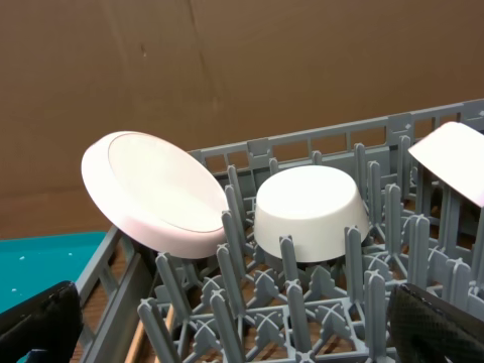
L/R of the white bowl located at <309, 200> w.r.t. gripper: Right.
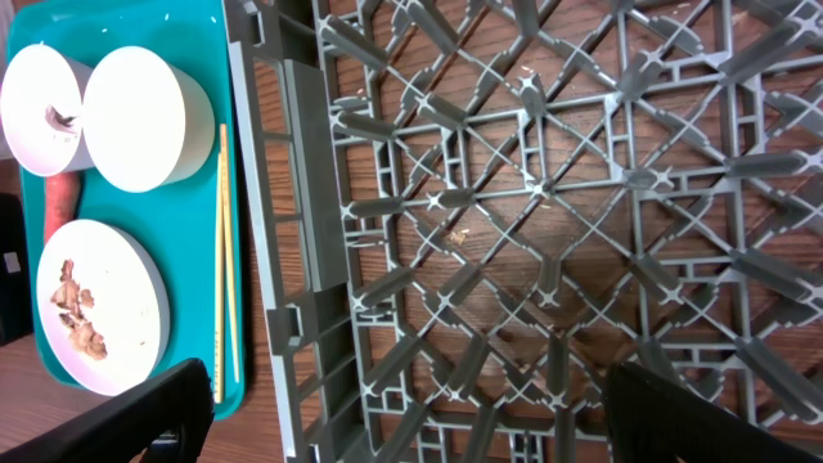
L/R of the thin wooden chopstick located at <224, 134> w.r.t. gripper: Left.
